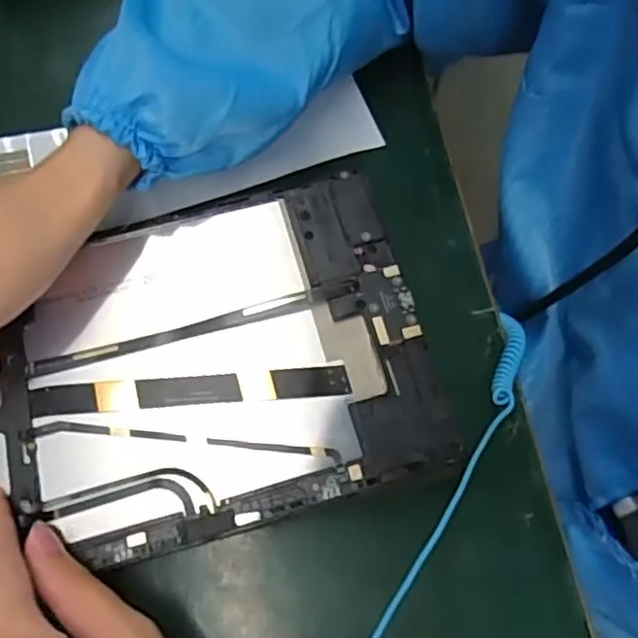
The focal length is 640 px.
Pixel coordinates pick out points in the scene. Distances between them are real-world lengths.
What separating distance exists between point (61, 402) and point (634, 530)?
0.284 m

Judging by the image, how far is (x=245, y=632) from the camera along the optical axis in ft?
0.939

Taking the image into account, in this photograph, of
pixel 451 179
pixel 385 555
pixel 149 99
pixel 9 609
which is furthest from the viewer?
pixel 451 179

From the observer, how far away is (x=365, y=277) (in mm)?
310

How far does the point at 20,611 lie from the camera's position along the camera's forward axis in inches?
8.72

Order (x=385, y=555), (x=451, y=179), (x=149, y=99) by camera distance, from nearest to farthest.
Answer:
(x=149, y=99), (x=385, y=555), (x=451, y=179)

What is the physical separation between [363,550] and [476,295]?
13.6 centimetres

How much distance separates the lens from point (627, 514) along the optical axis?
13.49 inches

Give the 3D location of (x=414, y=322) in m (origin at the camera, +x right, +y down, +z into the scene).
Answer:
(0.044, 0.000, 0.304)

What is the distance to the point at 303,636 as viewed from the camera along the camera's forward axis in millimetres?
286

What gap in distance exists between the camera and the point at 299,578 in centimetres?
29.4

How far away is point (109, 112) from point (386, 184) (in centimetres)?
15.9

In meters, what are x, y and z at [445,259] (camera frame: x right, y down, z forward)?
(0.067, -0.034, 0.346)

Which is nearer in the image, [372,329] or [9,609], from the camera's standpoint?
[9,609]

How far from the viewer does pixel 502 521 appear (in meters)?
0.305

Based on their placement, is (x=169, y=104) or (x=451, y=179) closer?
(x=169, y=104)

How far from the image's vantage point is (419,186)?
0.359 m

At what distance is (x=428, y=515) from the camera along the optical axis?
29.7 centimetres

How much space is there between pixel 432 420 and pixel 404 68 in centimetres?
20.4

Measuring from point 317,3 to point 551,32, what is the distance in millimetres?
108

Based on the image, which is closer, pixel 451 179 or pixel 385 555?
pixel 385 555

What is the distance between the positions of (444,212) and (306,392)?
13.4 centimetres

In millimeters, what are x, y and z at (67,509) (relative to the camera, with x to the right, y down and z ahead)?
(-106, 78, 276)
